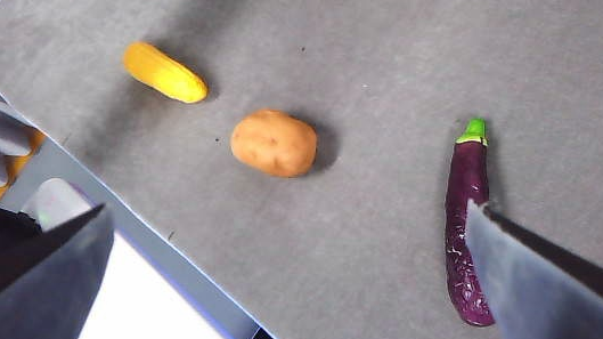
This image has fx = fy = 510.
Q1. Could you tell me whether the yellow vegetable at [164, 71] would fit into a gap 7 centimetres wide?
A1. Yes.

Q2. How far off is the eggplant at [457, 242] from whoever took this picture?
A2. 40.0 centimetres.

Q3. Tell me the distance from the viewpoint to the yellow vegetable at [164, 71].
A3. 59.1 centimetres.

